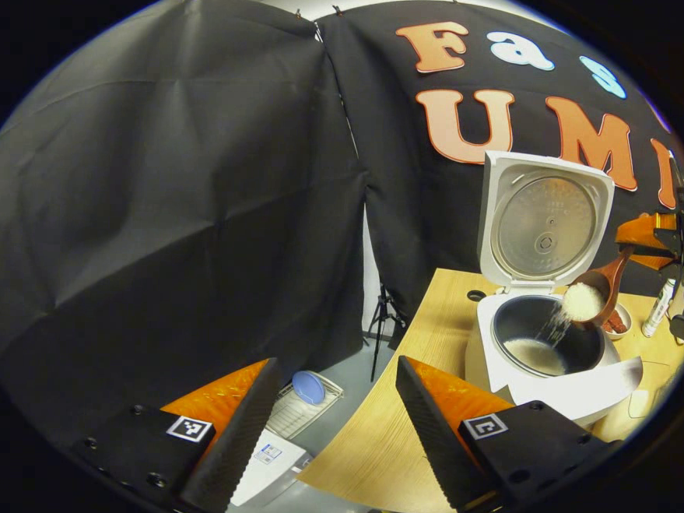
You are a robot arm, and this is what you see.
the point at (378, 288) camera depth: 118.4 cm.
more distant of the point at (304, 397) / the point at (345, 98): The point at (304, 397).
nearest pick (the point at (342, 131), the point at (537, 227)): The point at (537, 227).
